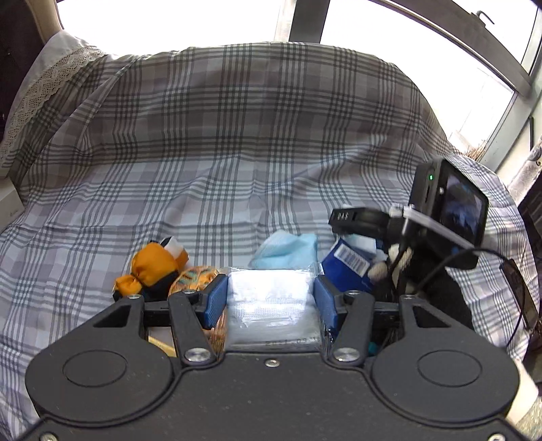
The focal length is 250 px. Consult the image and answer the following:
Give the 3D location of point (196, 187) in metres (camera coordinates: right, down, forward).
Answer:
(-0.116, -0.050, 0.370)

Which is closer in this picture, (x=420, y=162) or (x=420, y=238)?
(x=420, y=238)

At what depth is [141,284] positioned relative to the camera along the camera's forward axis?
0.232m

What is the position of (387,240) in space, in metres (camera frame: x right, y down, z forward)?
(0.107, 0.018, 0.218)

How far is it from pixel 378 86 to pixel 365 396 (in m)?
0.510

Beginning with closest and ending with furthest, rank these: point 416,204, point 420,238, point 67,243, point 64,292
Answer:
point 420,238 → point 416,204 → point 64,292 → point 67,243

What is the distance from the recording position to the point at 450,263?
0.165 metres

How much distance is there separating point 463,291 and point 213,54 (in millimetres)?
573

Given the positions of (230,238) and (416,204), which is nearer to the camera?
(416,204)

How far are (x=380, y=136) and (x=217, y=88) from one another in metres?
0.325

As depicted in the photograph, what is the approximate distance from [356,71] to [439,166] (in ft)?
1.078

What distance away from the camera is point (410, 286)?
18.4 cm

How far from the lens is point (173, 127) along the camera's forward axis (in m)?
0.392

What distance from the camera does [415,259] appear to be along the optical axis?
179mm

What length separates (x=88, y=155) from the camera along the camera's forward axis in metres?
0.368

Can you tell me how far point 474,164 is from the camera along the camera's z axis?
53.6cm

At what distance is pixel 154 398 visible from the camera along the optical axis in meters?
0.041
